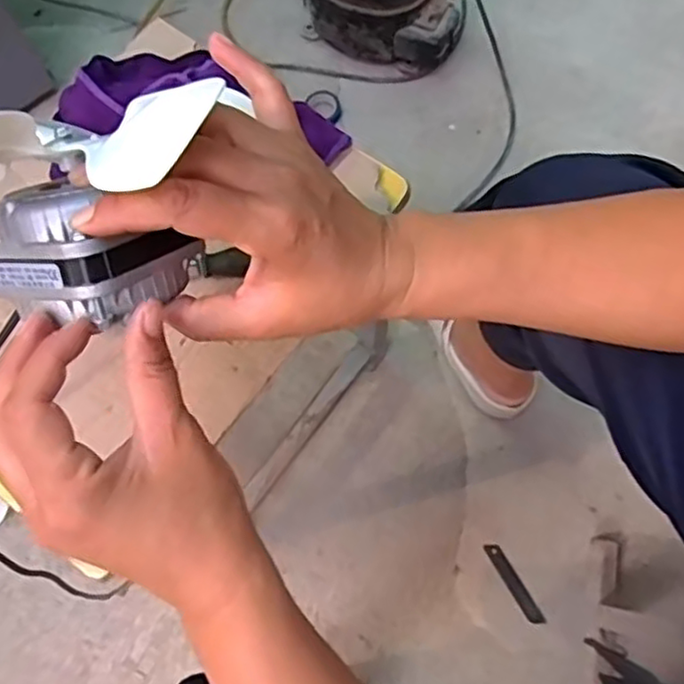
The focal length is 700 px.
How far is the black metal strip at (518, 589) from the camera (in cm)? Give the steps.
Opposite edges: (489, 544), (539, 625)
Actual span ≈ 11.1 cm
Span in pixels = √((539 − 489)² + (625 − 544)²) = 95 px
Depth = focal length × actual span / span in pixels = 700 × 11.1 / 95 = 81.8 cm
